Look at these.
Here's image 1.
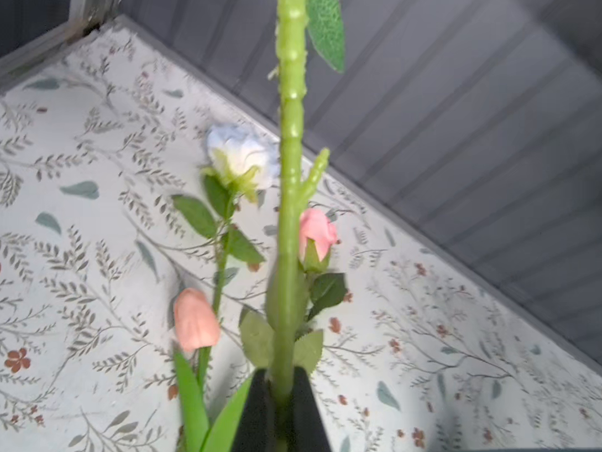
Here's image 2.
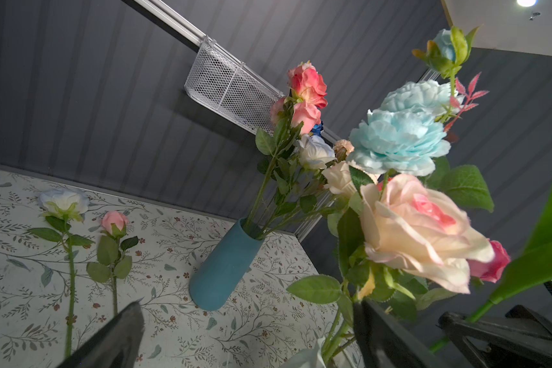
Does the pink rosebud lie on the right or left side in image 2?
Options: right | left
right
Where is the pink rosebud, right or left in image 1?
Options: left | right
left
